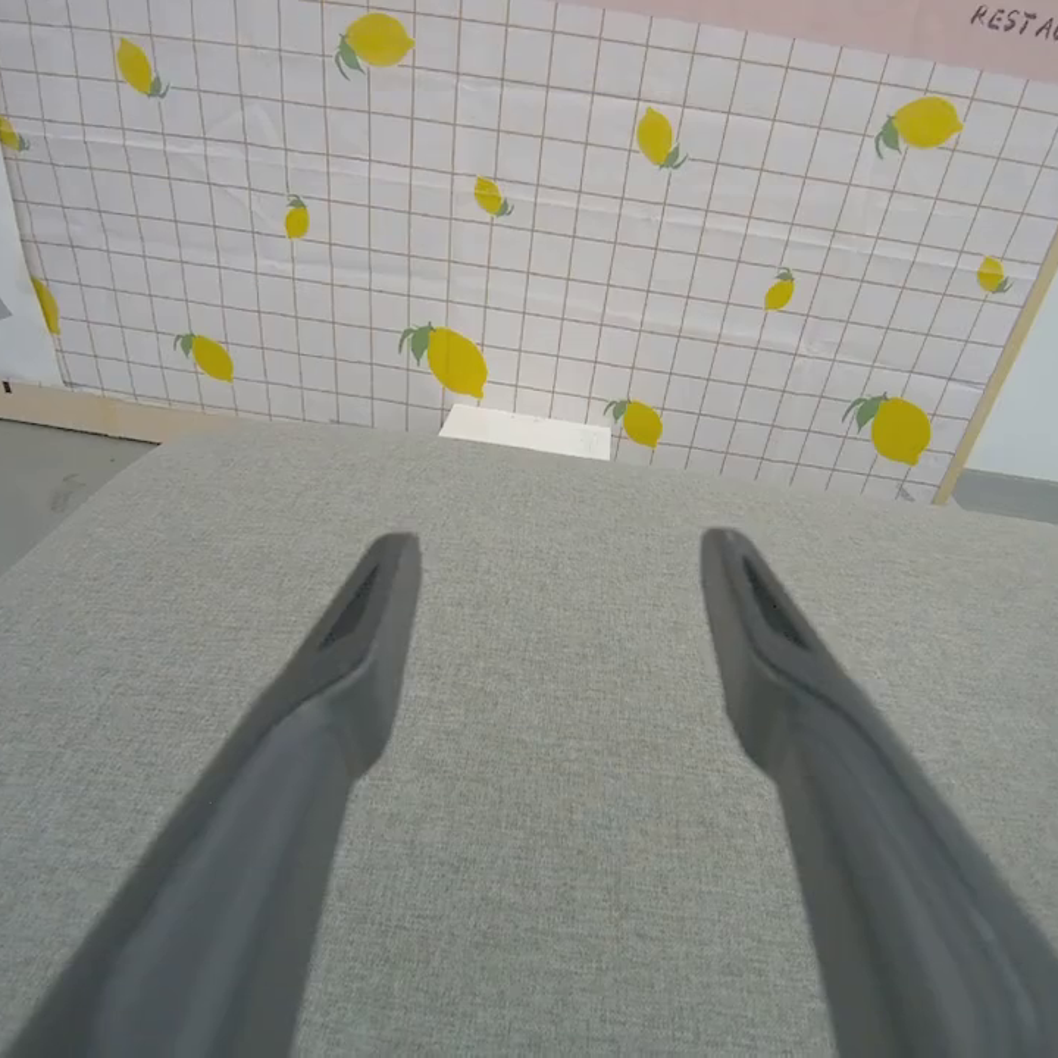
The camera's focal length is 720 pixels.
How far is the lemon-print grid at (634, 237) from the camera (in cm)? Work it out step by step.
Real size ≈ 121.5 cm
Edges: (13, 160), (1027, 287)
Size in pixels = √((1027 − 13)² + (287 − 160)²) = 1022 px
Depth = focal length × real size ÷ size in pixels = 720 × 121.5 ÷ 1022 = 85.6 cm
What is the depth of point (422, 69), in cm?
75.7
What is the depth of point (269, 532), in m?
0.357
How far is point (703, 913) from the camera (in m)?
0.212
